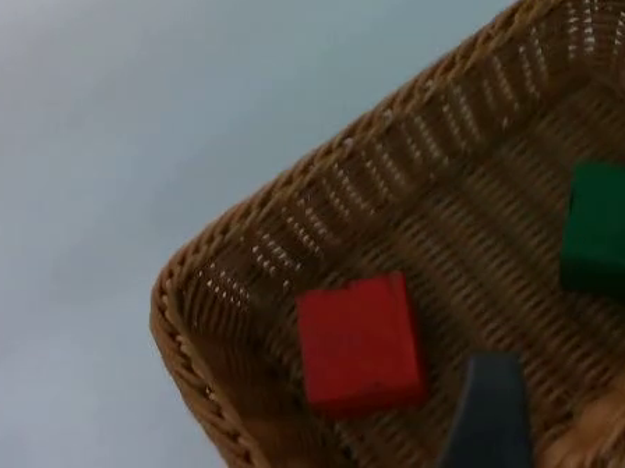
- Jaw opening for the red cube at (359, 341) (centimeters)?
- Roughly 5.0 cm.
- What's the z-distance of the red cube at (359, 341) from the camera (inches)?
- Roughly 14.4 in.
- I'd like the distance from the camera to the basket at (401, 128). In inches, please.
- Roughly 16.3 in.
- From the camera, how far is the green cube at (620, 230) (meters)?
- Roughly 0.371 m.
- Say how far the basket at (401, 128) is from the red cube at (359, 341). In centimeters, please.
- Roughly 10.8 cm.
